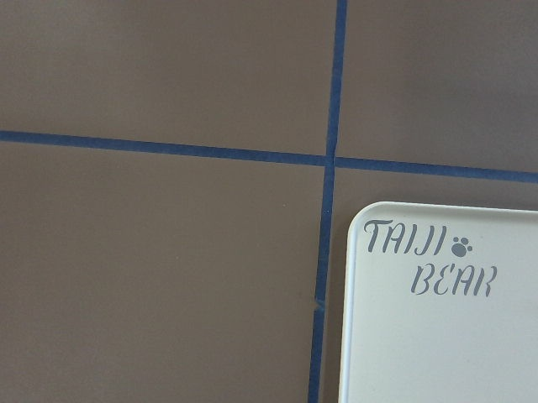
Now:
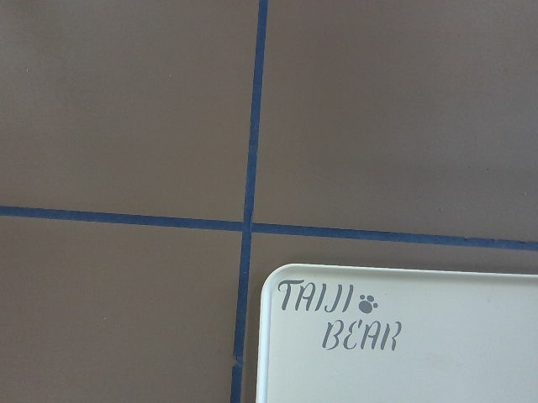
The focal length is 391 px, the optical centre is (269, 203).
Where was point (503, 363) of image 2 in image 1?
out of view
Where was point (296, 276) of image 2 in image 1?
[384, 216]
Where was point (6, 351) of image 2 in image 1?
[73, 291]
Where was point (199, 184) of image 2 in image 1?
[277, 113]
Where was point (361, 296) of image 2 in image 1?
[455, 239]
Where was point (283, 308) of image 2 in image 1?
[370, 250]
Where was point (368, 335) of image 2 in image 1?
[461, 280]
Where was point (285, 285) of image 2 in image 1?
[372, 226]
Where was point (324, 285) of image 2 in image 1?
[414, 225]
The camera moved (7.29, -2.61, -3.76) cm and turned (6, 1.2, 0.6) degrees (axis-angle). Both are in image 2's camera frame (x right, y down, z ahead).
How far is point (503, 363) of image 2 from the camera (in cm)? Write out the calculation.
Same point in image 1: out of view, so can't triangulate
Estimated depth ≈ 40.4 cm
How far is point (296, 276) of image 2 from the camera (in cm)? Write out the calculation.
Same point in image 1: (384, 216)
Lens distortion: small
Without the rotation = (384, 216) rotated by (-6, -1.2, -0.6) degrees = (376, 256)
Disparity in x = 376 − 296 = 80 px
Pixels from centre = 376 − 269 = 107 px
Depth = (focal length × move right − pixels from centre × move ahead) / disparity = (391 × 7.29 − 107 × (-3.76)) / 80 = (2850.39 − (-402.32)) / 80 = 3252.71 / 80 = 40.7 cm
